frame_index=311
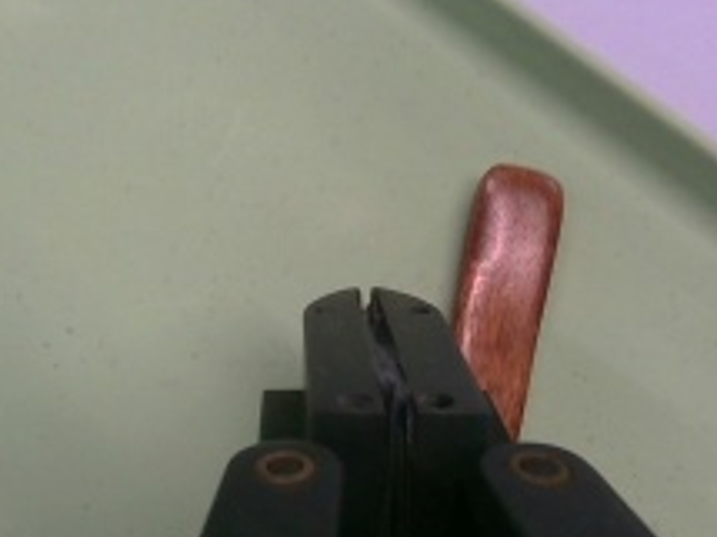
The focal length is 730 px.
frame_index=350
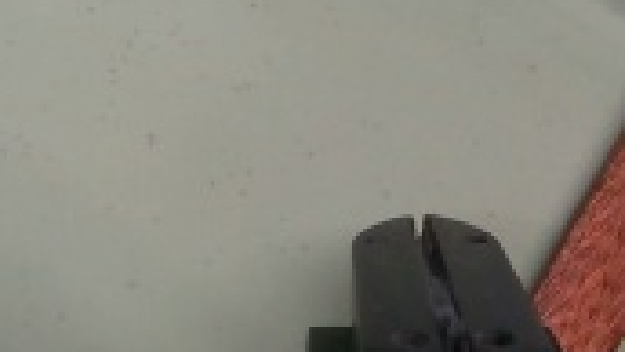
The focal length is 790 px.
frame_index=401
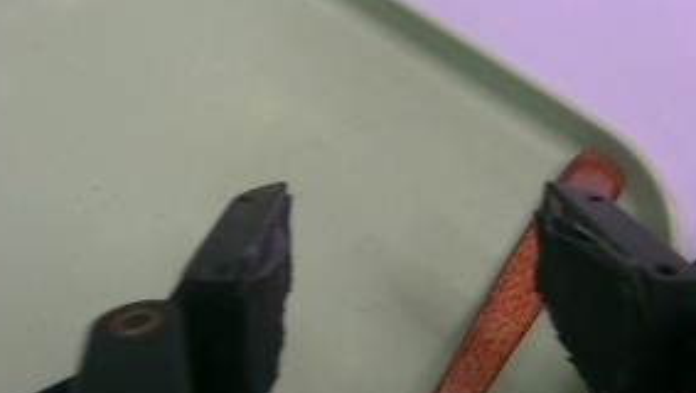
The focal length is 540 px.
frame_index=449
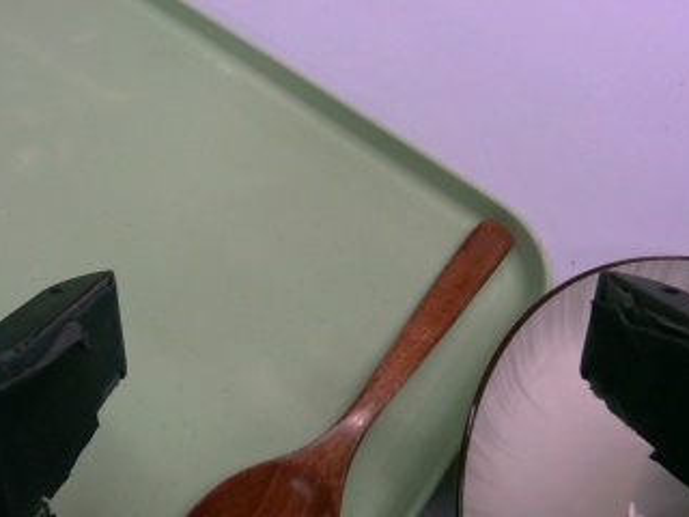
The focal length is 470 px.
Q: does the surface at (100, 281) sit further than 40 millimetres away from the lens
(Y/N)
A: Y
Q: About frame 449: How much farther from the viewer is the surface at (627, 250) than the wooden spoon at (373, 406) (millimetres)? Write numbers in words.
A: fifty-seven millimetres
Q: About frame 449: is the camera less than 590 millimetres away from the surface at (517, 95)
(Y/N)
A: Y
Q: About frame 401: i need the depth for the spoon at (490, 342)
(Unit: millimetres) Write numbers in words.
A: one hundred thirty-four millimetres
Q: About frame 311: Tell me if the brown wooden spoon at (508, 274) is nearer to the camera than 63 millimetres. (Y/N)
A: N
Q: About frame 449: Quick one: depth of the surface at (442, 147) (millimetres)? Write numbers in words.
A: two hundred twenty-four millimetres
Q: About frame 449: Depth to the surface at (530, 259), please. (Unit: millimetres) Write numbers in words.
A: one hundred eighty-eight millimetres
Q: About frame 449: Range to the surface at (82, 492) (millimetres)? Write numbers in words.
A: one hundred thirty-seven millimetres
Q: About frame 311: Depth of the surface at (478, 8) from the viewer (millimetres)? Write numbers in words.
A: one hundred fifty-one millimetres
